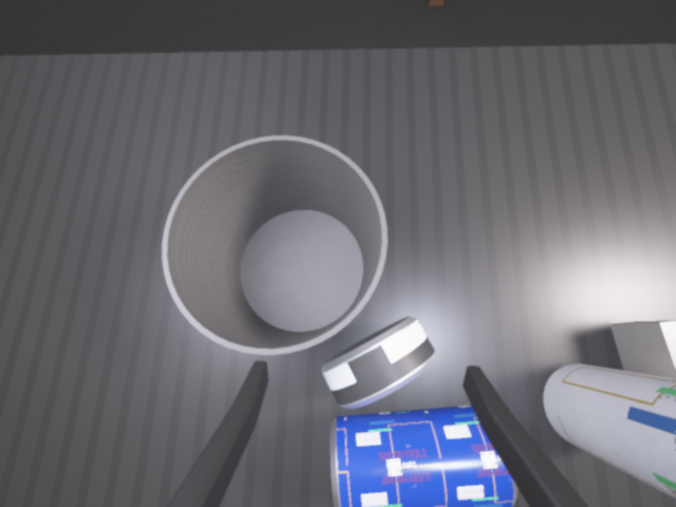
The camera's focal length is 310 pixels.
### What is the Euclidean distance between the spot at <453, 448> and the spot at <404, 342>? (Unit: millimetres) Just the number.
78

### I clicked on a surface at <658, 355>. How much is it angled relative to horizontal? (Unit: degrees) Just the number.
90

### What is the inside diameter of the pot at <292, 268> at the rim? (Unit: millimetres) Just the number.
138

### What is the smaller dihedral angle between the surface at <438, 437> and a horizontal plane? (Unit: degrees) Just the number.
41

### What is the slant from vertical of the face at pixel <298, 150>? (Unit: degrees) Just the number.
3

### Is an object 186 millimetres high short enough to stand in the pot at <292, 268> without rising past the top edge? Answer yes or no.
no

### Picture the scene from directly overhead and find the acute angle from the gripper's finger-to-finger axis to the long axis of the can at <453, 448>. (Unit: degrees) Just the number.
6

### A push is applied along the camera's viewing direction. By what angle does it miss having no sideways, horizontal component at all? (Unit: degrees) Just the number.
14

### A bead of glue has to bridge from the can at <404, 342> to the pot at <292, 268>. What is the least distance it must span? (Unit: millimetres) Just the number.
17

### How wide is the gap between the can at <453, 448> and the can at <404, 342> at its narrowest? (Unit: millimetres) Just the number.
10

